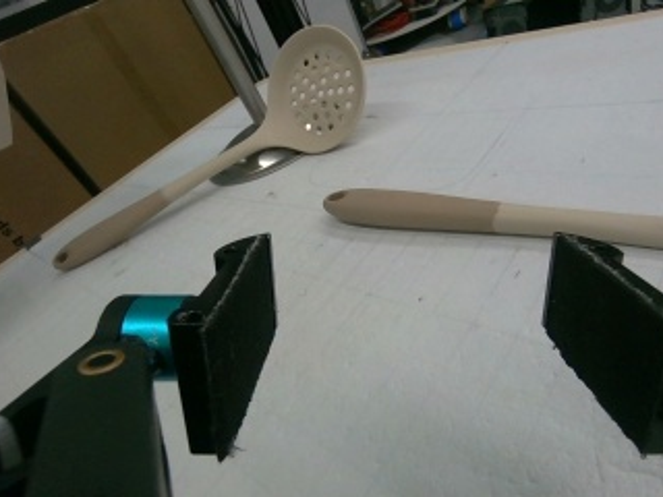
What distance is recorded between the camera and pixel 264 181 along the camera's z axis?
391 millimetres

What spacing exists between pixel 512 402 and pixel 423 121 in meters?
0.25

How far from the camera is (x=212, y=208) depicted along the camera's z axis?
0.39m

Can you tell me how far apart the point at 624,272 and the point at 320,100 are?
344mm

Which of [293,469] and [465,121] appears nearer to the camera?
[293,469]

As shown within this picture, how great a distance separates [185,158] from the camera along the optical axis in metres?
0.55

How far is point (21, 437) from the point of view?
0.219ft

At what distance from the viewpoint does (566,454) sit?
131 mm

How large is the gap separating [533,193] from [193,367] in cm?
20.7

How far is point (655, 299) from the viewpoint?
67 millimetres

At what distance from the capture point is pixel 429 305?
202 mm

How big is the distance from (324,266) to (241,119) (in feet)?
1.25

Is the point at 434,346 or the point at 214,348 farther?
the point at 434,346

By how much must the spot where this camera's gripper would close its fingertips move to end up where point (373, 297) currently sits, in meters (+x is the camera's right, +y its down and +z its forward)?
(0.004, 0.018, 0.110)

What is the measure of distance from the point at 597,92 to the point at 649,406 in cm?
27.1

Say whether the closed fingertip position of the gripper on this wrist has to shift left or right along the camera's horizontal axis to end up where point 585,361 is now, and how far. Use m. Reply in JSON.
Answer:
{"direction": "right", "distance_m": 0.033}

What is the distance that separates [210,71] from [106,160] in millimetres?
582

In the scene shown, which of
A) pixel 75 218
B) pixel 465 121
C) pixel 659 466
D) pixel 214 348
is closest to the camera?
pixel 214 348

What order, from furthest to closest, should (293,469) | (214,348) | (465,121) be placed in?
1. (465,121)
2. (293,469)
3. (214,348)

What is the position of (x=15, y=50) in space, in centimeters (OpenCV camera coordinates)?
(-108.6, -68.4, 162.7)

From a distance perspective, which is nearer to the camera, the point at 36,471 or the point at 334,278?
the point at 36,471

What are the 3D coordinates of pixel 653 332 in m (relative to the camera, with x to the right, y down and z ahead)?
(0.049, 0.013, 0.065)

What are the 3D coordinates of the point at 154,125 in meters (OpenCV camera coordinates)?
(-0.732, -0.513, 1.923)

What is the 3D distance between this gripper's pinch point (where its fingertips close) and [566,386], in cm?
8.2

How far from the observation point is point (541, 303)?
17.5 centimetres

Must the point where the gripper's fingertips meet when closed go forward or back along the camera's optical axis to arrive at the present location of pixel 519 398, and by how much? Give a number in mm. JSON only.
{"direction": "forward", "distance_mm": 39}

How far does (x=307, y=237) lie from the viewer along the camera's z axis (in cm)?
29.1
